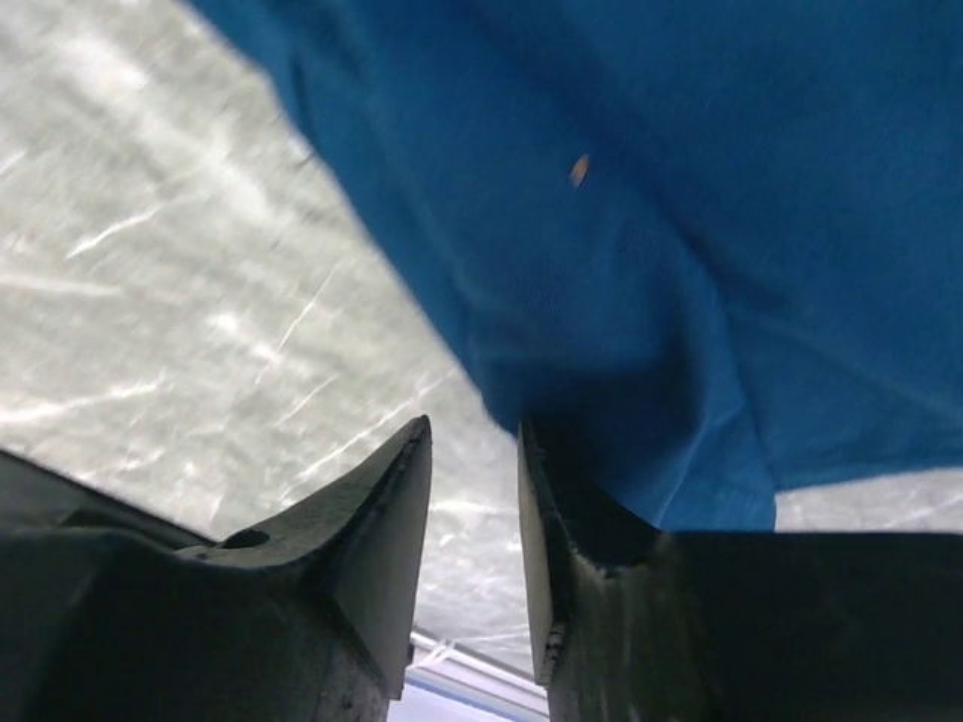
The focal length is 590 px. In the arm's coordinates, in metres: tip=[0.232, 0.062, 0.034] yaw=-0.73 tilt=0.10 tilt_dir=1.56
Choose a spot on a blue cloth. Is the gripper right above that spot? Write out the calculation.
Blue cloth: pixel (724, 315)
Where the gripper would land: (479, 371)
Offset right in the picture: about 0.061 m
Offset up in the picture: about 0.023 m
Picture right, in the arm's axes = (cos(yaw), sin(yaw)) = (cos(-0.73), sin(-0.73)) = (0.745, -0.667)
Picture up, in the arm's axes = (-sin(yaw), cos(yaw)) = (0.667, 0.745)
Move = offset right * picture right + offset up * picture up = 0.061 * (0.745, -0.667) + 0.023 * (0.667, 0.745) = (0.061, -0.024) m
Goal = tip + move = (0.232, 0.062) + (0.061, -0.024) = (0.293, 0.038) m
Distance to move = sqrt(0.061^2 + (-0.024)^2) = 0.066 m
Lined up (within 0.02 m)? 0.066 >= 0.02, so no
